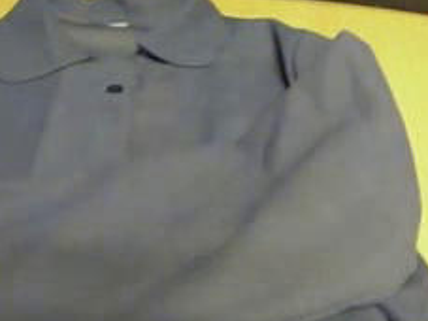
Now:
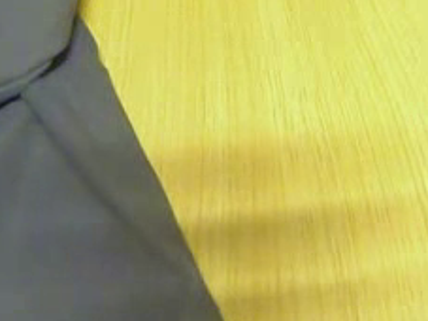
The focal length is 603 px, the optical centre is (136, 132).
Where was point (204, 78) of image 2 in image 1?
out of view
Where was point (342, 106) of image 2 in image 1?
out of view
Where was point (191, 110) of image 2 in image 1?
out of view
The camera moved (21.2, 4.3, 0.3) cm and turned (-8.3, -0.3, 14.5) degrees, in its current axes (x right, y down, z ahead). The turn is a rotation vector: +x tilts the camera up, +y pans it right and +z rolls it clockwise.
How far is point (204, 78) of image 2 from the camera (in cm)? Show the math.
Match in image 1: out of view, so can't triangulate
Estimated depth ≈ 29.6 cm
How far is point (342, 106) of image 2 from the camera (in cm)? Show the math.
Match in image 1: out of view, so can't triangulate
Estimated depth ≈ 26.3 cm
